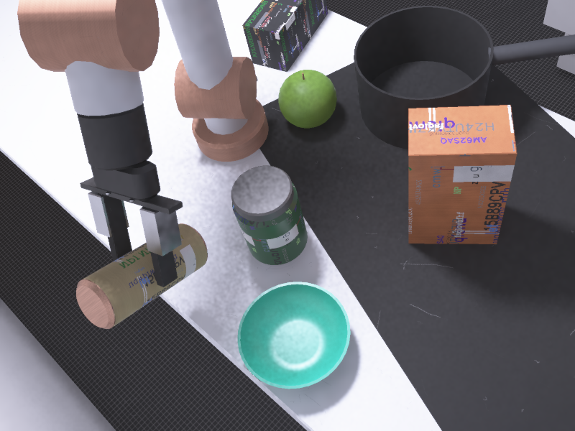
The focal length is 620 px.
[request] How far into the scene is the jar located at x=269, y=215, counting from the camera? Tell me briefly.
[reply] About 25.7 in from the camera.
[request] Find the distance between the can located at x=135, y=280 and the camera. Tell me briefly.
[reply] 22.9 in or so.
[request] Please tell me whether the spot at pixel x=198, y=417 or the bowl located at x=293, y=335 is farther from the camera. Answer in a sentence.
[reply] The more distant is the spot at pixel x=198, y=417.
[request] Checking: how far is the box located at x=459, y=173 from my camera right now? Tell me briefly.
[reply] Close to 23.9 in.
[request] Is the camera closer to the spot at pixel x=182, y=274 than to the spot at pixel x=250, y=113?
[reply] Yep
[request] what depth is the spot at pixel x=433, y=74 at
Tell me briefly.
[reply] 34.1 in from the camera.
